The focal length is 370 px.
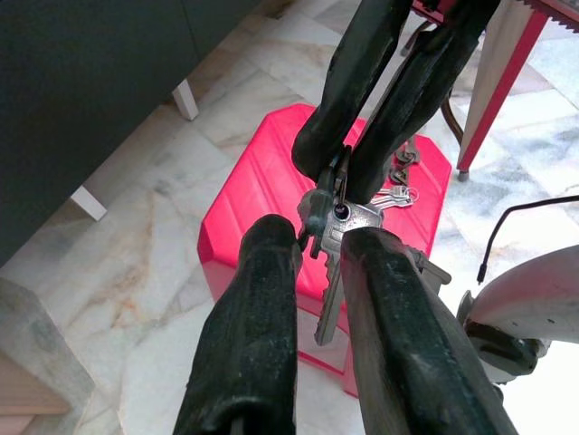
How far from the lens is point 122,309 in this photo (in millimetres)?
827

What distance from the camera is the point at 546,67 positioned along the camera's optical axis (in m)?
1.15

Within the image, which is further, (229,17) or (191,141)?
(191,141)

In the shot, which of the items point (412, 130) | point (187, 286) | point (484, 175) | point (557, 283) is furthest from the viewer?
point (484, 175)

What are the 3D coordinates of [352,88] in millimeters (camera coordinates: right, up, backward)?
(17, 38, -108)

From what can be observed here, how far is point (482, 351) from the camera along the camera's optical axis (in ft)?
1.34

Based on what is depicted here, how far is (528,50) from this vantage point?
473 mm

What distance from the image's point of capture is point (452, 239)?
869 millimetres

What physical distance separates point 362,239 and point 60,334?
3.057 feet

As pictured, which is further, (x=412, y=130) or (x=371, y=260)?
(x=412, y=130)

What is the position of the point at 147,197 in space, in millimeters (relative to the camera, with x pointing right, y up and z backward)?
(-381, 54, -958)

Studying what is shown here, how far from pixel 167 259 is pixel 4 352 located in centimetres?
38.7

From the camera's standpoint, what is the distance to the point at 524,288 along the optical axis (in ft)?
1.12

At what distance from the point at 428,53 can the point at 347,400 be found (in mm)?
723

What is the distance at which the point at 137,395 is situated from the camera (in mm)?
741

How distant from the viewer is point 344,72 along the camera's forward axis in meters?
0.11

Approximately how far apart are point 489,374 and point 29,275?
3.192 ft

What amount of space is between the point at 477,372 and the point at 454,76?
3.54 inches

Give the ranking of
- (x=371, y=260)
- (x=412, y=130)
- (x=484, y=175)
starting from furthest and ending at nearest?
(x=484, y=175) > (x=412, y=130) > (x=371, y=260)

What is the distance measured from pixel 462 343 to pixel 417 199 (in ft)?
1.28

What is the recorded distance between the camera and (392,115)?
0.369ft

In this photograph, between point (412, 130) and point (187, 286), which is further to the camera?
point (187, 286)

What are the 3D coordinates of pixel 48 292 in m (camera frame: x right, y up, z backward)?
(-0.575, -0.175, -0.854)
